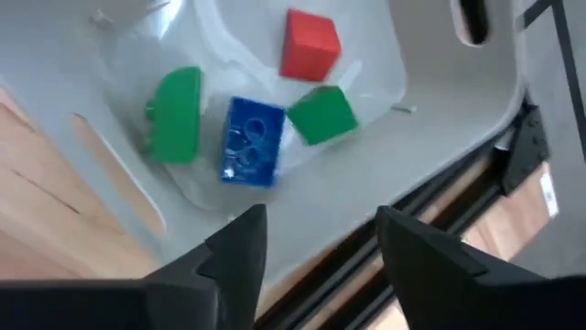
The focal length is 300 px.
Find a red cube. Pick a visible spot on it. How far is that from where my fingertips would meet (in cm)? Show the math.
Where the fingertips would meet: at (326, 217), depth ~ 10.9 cm
Red cube: at (309, 45), depth ~ 16.9 cm
Ahead = object depth - fingertip depth = 16.9 - 10.9 = 6.0 cm
Right of the fingertips ~ -0.4 cm
Down from the fingertips ~ -8.8 cm
Total distance = sqrt(ahead**2 + right**2 + down**2) = sqrt(6.0**2 + (-0.4)**2 + (-8.8)**2) = 10.7 cm
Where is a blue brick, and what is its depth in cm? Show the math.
Position in the image: (252, 142)
Opposite edges: (244, 185), (258, 102)
Span in the image = sqrt((258 - 244)**2 + (185 - 102)**2) = 84 px
Physical span ~ 4.5 cm
Distance = focal length * physical span / span in the image = 300 * 4.5 / 84 = 16.1 cm
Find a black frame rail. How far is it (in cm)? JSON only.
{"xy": [478, 203], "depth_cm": 27.7}
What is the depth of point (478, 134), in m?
0.16
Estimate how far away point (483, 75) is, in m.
0.17
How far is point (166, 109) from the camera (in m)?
0.15
